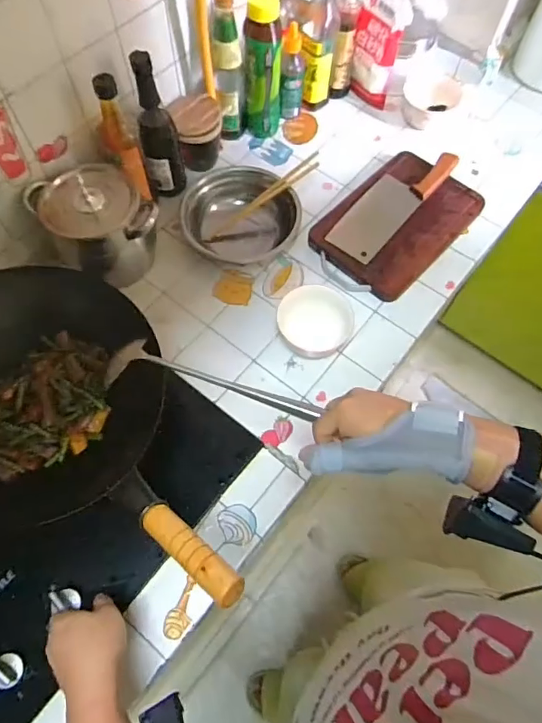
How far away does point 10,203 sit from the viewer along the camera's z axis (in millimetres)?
731

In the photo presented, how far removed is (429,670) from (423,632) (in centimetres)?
5.9

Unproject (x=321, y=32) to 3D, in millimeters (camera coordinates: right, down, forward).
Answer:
(92, -592, 879)

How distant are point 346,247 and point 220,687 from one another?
109.9 centimetres

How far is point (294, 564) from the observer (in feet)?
4.428

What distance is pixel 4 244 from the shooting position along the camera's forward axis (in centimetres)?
76.4

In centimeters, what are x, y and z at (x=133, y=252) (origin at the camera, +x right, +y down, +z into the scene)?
(-21.8, -17.3, 77.6)

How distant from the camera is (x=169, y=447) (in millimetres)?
680

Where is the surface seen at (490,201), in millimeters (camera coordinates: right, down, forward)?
(424, -310, 943)

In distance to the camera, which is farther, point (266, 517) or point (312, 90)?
point (312, 90)

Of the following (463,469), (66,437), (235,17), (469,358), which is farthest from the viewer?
(469,358)

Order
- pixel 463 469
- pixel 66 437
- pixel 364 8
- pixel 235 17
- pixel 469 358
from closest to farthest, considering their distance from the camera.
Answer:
pixel 463 469 → pixel 66 437 → pixel 235 17 → pixel 364 8 → pixel 469 358

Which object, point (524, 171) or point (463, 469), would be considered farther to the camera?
point (524, 171)

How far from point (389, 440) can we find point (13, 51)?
65.6 centimetres

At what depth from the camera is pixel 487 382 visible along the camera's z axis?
1.592 metres

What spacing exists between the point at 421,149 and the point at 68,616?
0.958m

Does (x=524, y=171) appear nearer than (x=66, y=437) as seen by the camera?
No

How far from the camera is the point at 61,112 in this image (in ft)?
2.345

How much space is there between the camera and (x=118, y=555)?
2.185 ft

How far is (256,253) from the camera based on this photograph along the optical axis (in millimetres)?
870

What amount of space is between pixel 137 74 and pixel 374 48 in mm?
481

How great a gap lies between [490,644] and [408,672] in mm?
74

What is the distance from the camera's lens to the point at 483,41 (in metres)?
0.976
